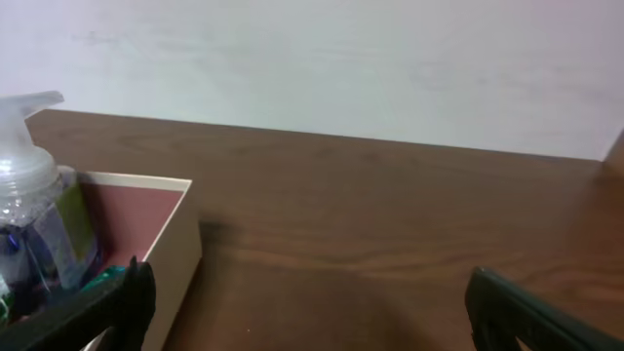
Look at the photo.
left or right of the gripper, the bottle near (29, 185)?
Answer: Left.
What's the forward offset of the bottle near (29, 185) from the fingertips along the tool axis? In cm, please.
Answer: 12.0 centimetres.
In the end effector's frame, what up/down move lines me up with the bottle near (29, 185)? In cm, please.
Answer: 2.6 centimetres down.
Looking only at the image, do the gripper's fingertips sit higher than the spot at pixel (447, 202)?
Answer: No.
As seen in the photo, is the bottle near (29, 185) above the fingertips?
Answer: Yes.
